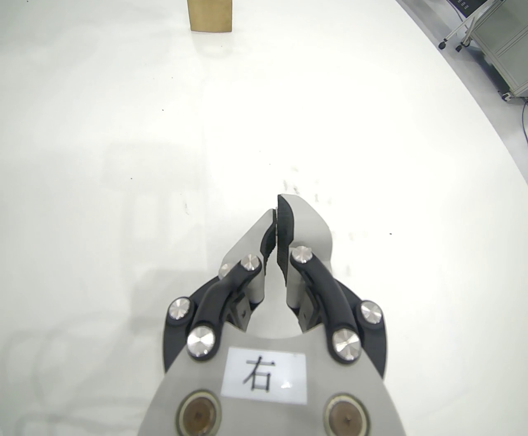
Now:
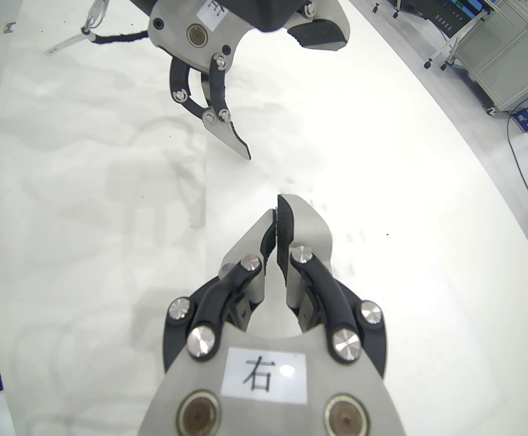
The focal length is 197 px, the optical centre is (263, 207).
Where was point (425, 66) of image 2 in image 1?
[440, 46]
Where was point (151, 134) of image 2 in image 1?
[146, 115]
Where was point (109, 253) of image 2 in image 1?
[103, 246]
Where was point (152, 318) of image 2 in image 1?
[149, 316]
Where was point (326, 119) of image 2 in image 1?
[338, 99]
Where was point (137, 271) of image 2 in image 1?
[133, 266]
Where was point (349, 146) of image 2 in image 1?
[364, 130]
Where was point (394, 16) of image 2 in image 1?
out of view
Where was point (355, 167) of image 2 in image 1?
[370, 152]
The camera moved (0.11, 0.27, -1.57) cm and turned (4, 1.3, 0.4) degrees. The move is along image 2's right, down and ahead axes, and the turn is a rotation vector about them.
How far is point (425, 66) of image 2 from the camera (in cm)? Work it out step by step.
Match in image 1: (440, 46)
Lens distortion: too large to triangulate
Depth by eye ≈ 188.2 cm
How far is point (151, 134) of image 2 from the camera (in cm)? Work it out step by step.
Match in image 1: (146, 115)
Lens distortion: small
With the camera's turn undone = (146, 115) rotated by (-4, -1.3, -0.4) degrees = (143, 131)
Parallax in x = 143 − 151 = -8 px, too small to triangulate
Depth by eye ≈ 19.0 cm
